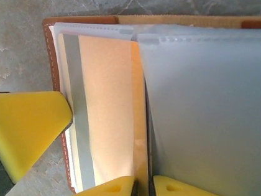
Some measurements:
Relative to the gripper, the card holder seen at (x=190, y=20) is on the right.
